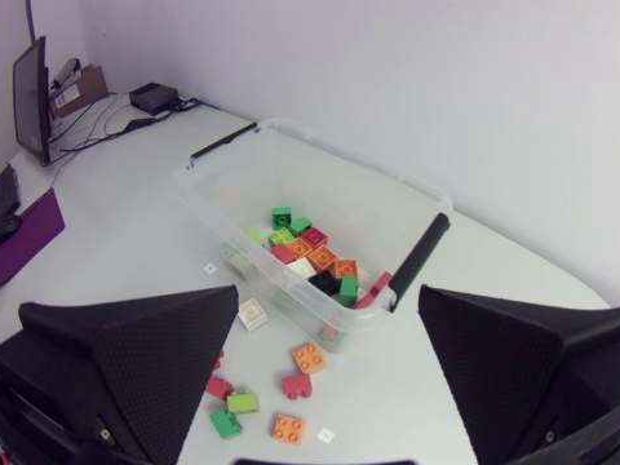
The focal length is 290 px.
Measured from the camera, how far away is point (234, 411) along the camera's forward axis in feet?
0.906

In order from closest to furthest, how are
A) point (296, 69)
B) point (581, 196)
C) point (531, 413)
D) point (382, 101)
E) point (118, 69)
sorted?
point (531, 413) → point (581, 196) → point (382, 101) → point (296, 69) → point (118, 69)

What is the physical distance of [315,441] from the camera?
0.911 ft

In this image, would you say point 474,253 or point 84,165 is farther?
point 84,165

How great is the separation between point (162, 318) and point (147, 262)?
0.460m

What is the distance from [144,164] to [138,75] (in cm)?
86.9

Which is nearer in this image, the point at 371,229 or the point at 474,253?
the point at 371,229

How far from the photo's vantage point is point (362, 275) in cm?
43.2

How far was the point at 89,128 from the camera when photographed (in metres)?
0.845

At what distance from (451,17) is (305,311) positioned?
46.9 cm

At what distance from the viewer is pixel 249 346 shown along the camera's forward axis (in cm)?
36.0

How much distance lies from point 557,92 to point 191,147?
783mm

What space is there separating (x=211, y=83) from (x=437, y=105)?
2.259 ft

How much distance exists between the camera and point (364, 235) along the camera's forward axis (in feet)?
1.322

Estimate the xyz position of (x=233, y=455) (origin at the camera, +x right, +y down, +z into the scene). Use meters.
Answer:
(-0.095, 0.260, 0.262)

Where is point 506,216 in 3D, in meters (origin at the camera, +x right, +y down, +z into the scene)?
(0.376, -0.027, 0.472)

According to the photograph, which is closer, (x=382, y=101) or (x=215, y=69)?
(x=382, y=101)

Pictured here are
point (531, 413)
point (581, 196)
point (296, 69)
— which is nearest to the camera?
point (531, 413)

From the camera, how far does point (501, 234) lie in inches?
19.63

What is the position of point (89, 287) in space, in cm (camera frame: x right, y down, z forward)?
(-39.2, 10.2, 40.8)

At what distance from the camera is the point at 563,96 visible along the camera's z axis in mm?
279

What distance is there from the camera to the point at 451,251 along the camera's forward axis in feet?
1.506

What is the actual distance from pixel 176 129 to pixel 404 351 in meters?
0.798
